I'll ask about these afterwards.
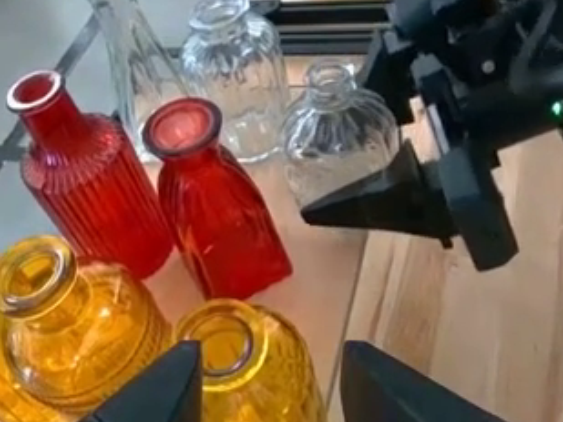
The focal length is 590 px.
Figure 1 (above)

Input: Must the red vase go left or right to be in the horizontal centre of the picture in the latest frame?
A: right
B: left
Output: A: right
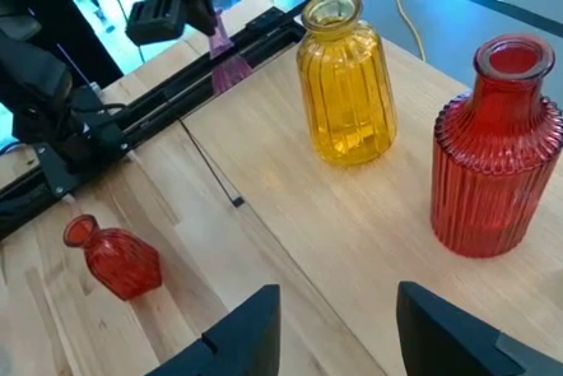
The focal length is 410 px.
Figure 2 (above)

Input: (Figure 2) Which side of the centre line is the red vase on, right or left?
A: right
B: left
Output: A: right
